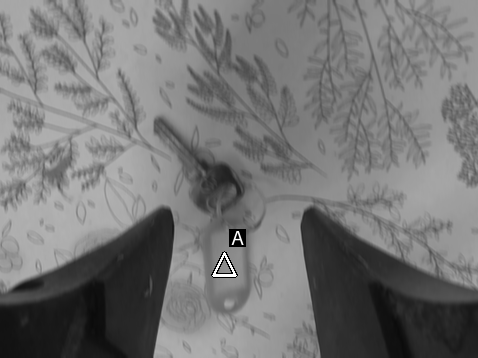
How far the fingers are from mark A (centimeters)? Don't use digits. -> Four centimetres
